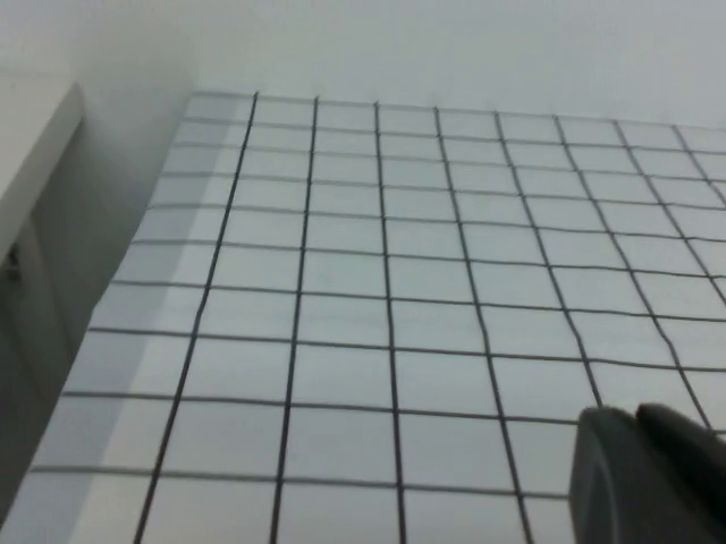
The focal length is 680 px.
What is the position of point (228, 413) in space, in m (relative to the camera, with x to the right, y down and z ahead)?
(-0.062, 0.063, 0.326)

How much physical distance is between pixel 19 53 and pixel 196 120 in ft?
0.52

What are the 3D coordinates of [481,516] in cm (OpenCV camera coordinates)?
(5.3, 10.1, 29.5)

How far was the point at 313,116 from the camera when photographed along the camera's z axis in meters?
0.59

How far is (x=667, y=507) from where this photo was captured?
0.08m

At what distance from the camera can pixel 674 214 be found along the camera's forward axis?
0.51 metres

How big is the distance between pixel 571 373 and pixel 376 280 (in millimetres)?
124

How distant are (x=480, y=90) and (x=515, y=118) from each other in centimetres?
4.5

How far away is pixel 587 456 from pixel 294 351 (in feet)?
0.89

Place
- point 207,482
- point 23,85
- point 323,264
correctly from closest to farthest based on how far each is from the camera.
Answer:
1. point 207,482
2. point 323,264
3. point 23,85

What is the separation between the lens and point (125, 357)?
0.34 metres

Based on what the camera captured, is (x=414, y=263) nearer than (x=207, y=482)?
No

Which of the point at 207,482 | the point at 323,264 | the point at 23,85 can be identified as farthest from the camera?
the point at 23,85

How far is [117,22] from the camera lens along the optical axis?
1.827 ft

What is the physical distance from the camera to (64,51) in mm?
571

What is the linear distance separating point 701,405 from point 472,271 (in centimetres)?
14.7

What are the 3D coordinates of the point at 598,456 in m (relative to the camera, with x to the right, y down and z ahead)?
(0.034, 0.025, 0.097)

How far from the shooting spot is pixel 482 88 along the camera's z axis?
60.1 cm

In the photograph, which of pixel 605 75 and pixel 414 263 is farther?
pixel 605 75

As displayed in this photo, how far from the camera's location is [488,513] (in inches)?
11.65

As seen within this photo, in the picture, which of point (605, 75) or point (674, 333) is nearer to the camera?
point (674, 333)

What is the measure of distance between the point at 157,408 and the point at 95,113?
0.38m

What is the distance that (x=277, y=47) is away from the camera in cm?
57.2
